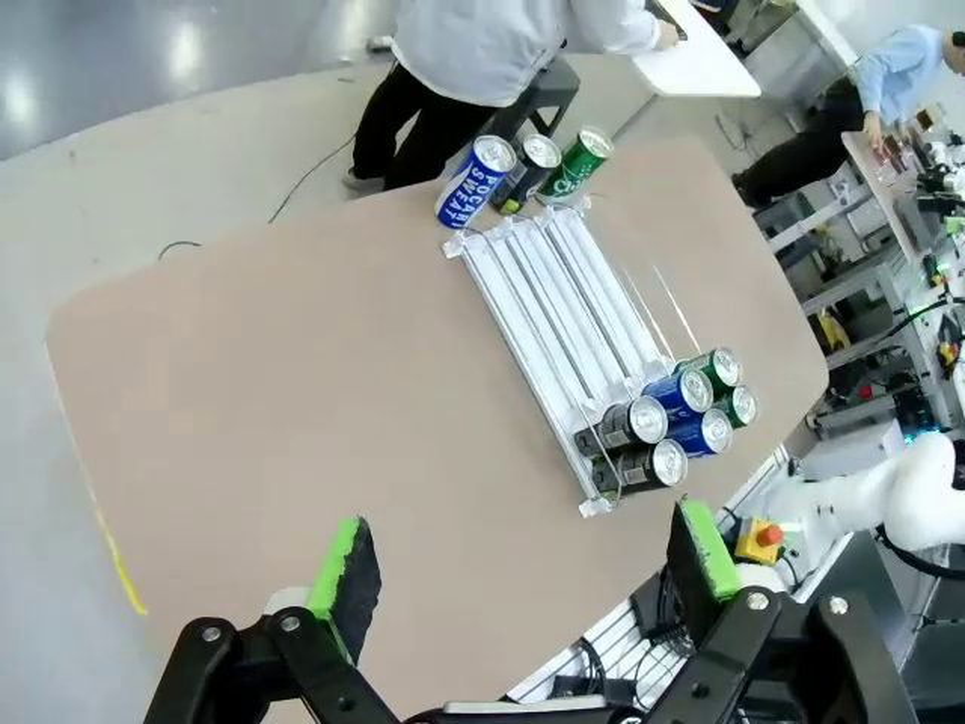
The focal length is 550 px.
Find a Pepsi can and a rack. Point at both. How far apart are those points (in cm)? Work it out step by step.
Pepsi can: at (490, 159), depth ≈ 58.1 cm
Rack: at (584, 347), depth ≈ 71.0 cm
Difference in the image plane ≈ 24.1 cm
Depth difference = 71.0 - 58.1 = 12.9 cm
Distance = √(difference in the image plane² + depth difference²) = √(24.1² + 12.9²) = 27.3 cm
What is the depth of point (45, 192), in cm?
121.5
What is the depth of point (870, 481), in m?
0.78
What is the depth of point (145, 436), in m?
0.47
